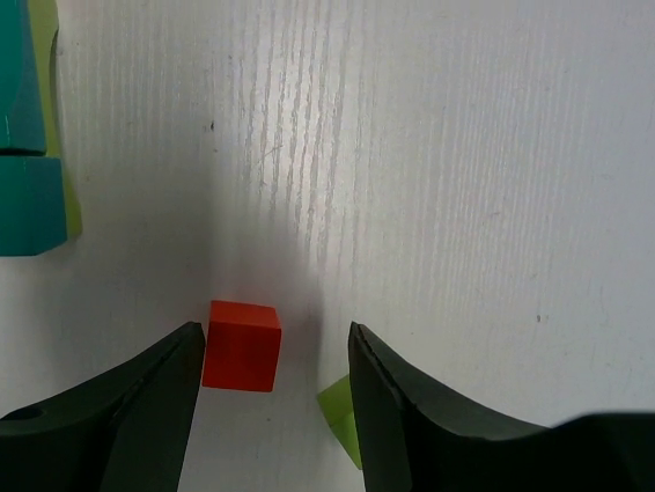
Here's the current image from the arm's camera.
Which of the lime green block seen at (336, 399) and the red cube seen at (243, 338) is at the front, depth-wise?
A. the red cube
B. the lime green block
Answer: A
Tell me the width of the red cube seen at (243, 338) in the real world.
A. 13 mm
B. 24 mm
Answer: B
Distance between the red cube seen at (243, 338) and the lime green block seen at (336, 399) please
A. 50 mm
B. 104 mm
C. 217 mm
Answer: A
